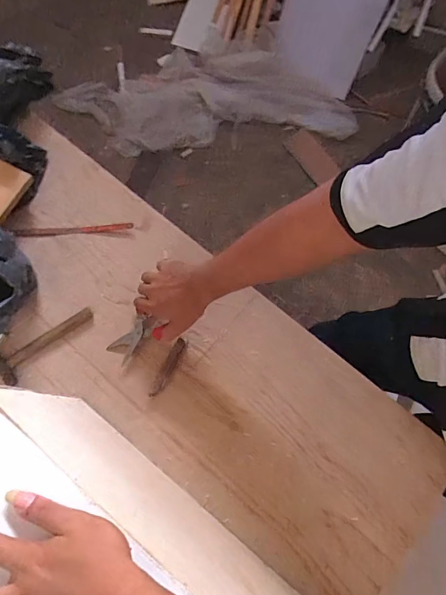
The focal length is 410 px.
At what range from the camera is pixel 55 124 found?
1.573 m

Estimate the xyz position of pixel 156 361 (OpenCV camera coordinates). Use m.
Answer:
(-0.114, 0.111, 0.704)

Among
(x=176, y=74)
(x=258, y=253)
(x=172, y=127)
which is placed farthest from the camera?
(x=172, y=127)

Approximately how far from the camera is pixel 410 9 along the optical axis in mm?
1478

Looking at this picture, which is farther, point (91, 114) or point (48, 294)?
point (91, 114)

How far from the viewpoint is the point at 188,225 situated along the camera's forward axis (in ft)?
5.632

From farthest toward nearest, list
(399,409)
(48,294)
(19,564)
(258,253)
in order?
1. (48,294)
2. (399,409)
3. (258,253)
4. (19,564)

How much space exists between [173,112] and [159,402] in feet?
4.655

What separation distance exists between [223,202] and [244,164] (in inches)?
6.94

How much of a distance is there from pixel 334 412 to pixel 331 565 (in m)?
0.220

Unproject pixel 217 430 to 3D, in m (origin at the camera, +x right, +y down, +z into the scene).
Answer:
(-0.009, 0.221, 0.676)

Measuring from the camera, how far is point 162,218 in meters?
0.779

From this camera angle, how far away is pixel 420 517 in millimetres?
615

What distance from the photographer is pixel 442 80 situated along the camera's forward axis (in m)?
1.469

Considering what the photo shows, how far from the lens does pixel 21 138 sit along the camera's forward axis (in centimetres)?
79.3

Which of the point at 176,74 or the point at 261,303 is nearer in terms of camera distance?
the point at 261,303

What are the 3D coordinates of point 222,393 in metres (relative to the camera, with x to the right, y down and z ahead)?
(-0.002, 0.163, 0.692)

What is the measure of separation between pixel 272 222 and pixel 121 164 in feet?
4.514

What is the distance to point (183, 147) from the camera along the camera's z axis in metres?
1.664

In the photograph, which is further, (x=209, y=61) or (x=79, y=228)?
(x=209, y=61)

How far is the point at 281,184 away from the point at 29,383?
131.6cm

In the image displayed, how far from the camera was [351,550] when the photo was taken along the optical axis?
2.009 ft
